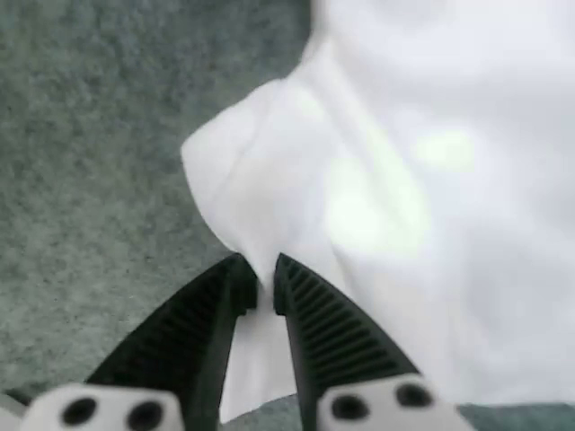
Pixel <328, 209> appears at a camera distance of 5.1 inches.
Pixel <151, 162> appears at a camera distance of 5.4 inches.
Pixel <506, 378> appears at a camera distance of 6.2 inches.
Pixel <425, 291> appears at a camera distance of 5.6 inches.
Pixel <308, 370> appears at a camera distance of 3.5 inches.
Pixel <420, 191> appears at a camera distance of 5.0 inches.
